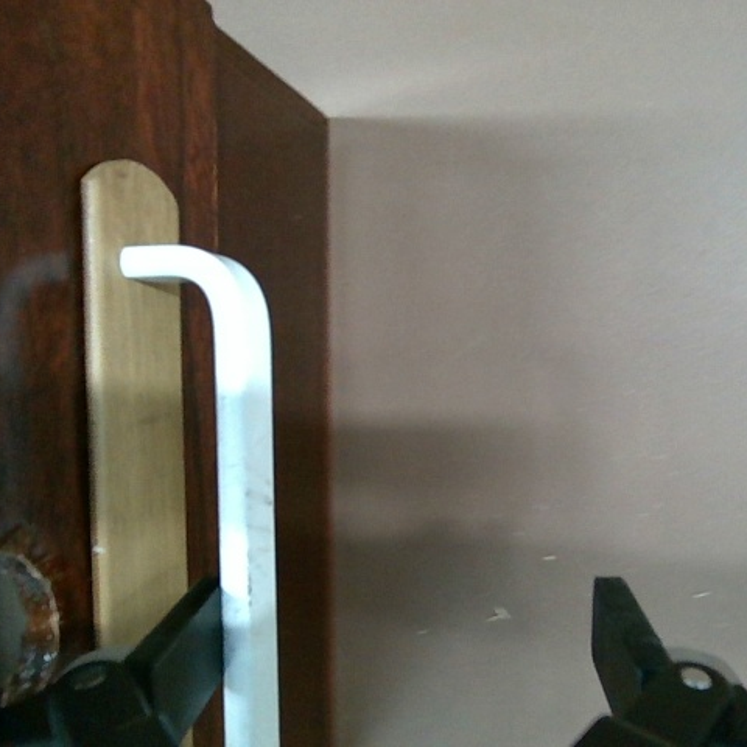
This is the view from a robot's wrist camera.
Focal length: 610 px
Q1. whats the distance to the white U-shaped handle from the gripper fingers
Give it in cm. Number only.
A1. 8.7

